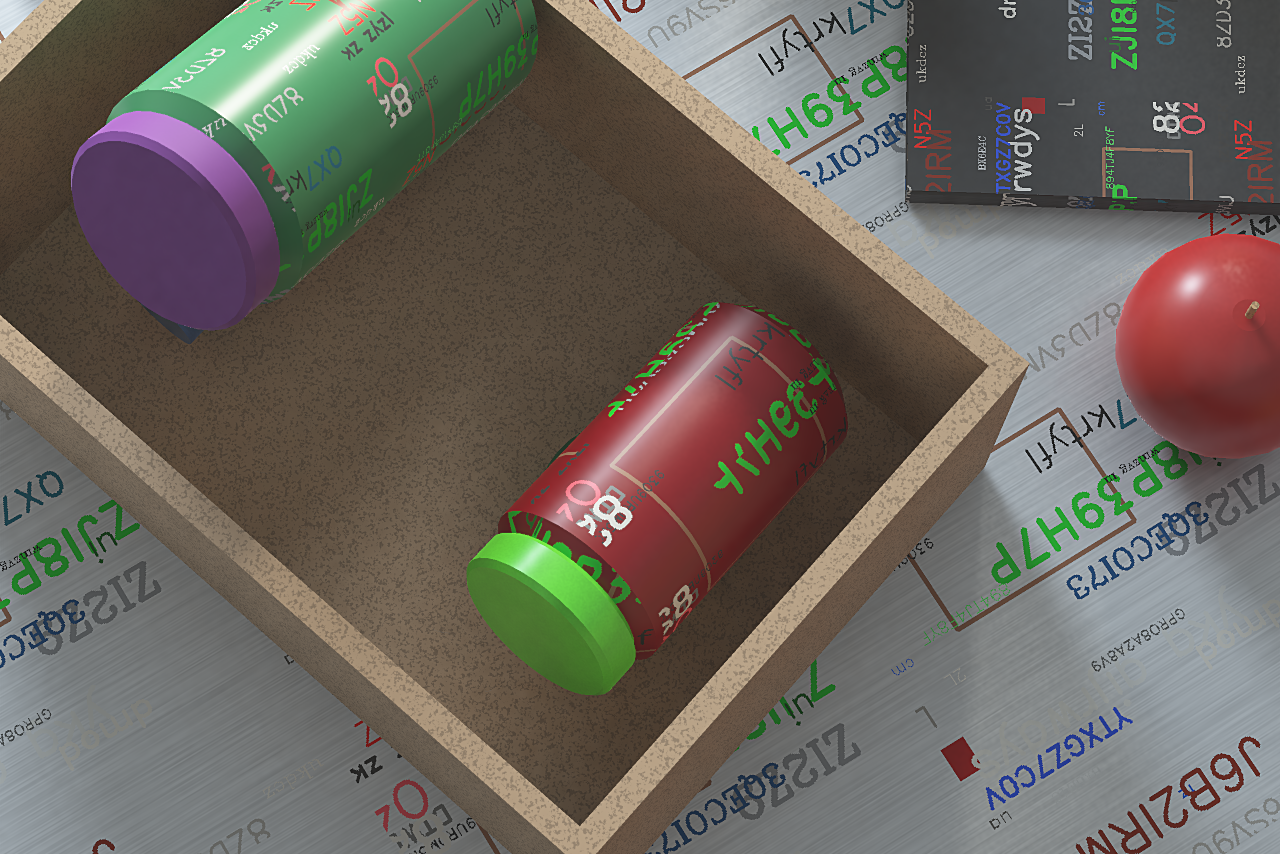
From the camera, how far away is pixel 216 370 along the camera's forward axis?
3.485 feet

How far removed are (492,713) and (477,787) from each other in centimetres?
9.9

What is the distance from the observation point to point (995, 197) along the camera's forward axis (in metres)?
1.075

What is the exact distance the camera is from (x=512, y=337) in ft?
3.498

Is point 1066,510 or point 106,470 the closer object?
point 106,470

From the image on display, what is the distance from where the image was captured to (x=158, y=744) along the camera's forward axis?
1.031 metres

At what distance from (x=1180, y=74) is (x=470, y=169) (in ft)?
0.803

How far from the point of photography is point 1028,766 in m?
1.031

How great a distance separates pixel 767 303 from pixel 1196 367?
0.146m

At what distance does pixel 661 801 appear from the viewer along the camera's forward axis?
3.122ft

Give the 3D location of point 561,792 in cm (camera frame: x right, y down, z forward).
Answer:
(-2.5, 11.8, 102.5)

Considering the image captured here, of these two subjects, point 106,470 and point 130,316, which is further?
point 130,316

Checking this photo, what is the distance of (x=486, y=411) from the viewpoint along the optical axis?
41.70 inches

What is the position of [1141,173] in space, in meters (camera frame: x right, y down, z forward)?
(0.170, -0.086, 1.076)

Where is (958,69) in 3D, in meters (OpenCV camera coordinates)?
(0.109, -0.122, 1.086)

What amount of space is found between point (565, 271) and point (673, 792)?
200 mm

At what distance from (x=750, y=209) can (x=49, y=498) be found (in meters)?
0.256

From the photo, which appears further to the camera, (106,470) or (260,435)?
(260,435)

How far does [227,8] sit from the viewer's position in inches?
42.16

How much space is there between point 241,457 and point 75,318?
0.075 meters

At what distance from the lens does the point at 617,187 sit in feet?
3.534
